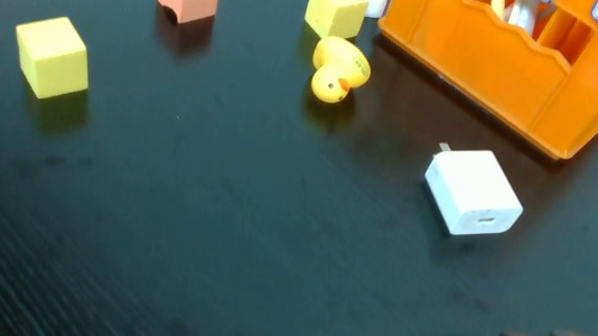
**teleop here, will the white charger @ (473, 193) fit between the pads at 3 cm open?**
no

